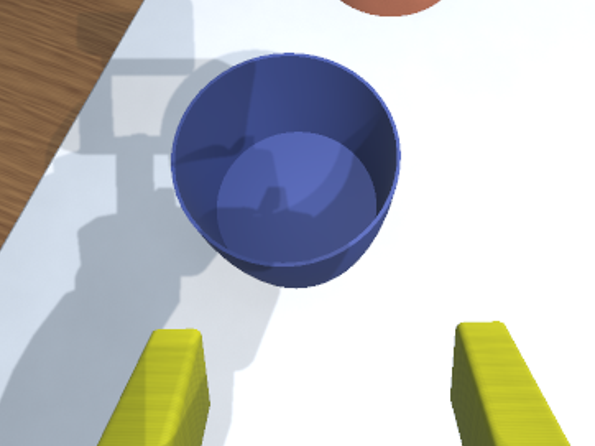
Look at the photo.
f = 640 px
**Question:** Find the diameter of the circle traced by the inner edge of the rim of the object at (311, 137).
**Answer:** About 92 millimetres

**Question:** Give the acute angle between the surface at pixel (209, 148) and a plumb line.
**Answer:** About 4°

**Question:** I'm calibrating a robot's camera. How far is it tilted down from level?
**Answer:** About 74°

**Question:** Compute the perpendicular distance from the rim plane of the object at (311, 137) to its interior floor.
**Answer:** About 71 millimetres

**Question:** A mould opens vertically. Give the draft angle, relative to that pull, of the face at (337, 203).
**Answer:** About 90°

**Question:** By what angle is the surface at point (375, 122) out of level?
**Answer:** About 88°

